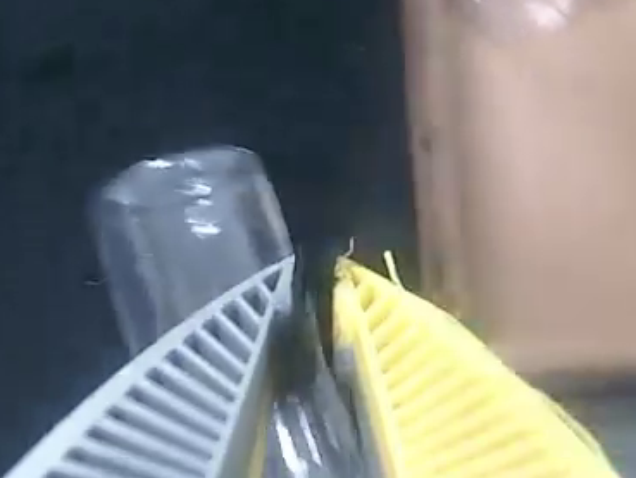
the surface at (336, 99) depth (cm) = 25
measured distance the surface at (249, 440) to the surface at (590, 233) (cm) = 16
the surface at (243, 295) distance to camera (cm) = 12
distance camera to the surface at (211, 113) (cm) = 25
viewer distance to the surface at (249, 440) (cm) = 11
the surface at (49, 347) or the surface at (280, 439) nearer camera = surface at (280, 439)
